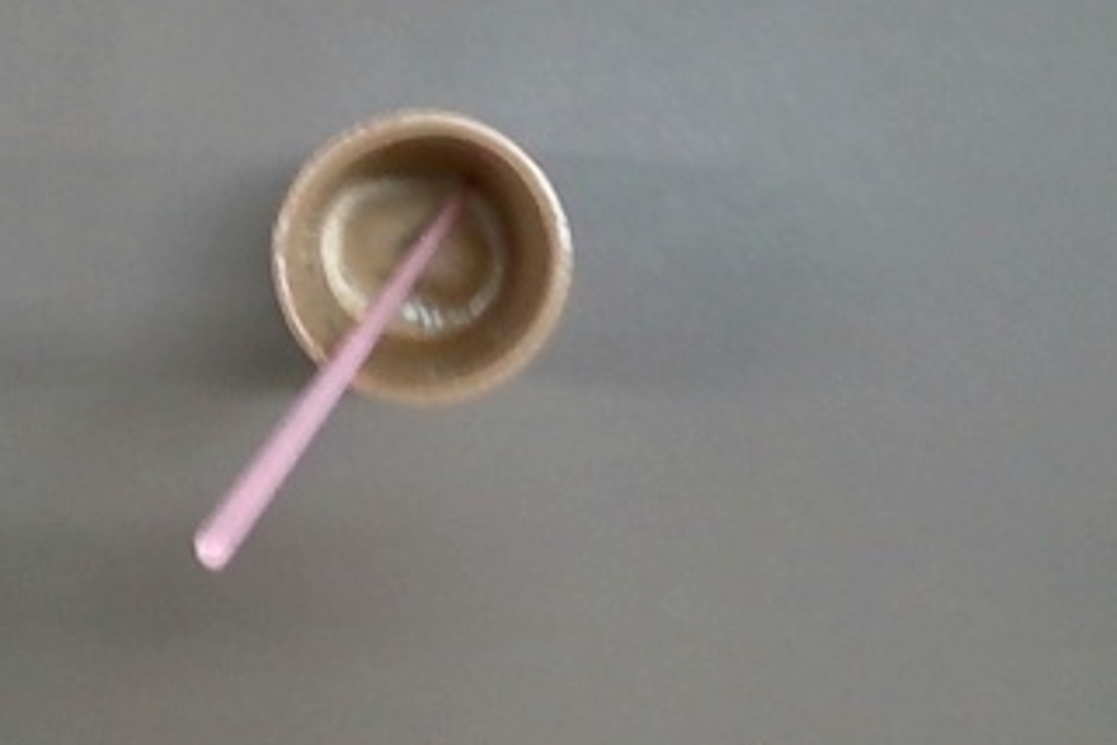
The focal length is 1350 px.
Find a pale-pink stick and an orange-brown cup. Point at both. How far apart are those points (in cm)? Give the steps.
Pale-pink stick: at (280, 457), depth ≈ 32.2 cm
Orange-brown cup: at (478, 311), depth ≈ 43.2 cm
Offset in the image plane ≈ 6.4 cm
Depth offset = 43.2 − 32.2 = 11.0 cm
Distance = √(offset in the image plane² + depth offset²) = √(6.4² + 11.0²) = 12.7 cm
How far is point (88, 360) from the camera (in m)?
0.496
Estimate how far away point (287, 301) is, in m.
0.407
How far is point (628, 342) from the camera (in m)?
0.493
